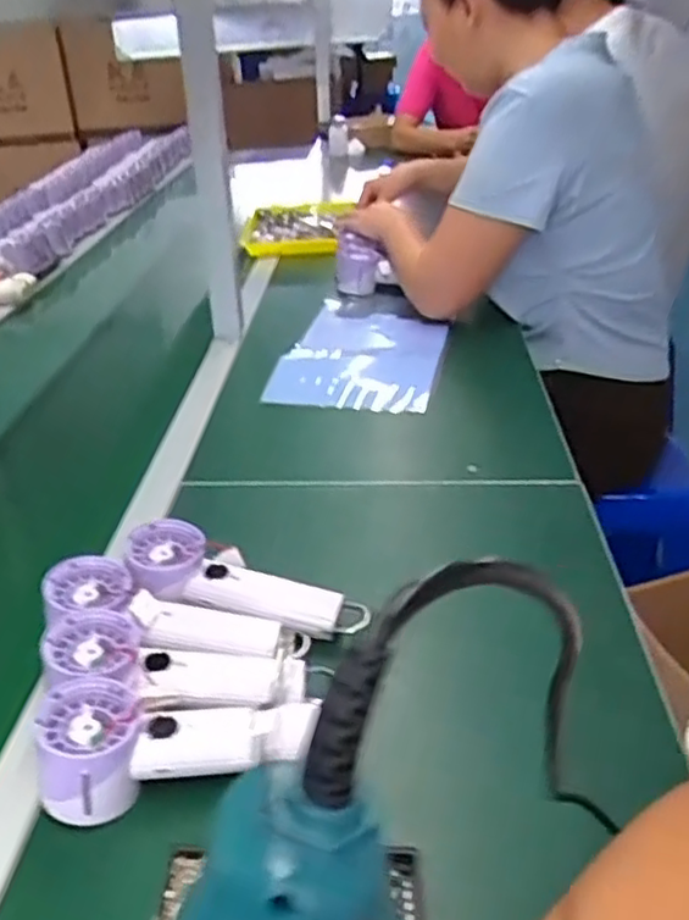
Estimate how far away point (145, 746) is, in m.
0.476
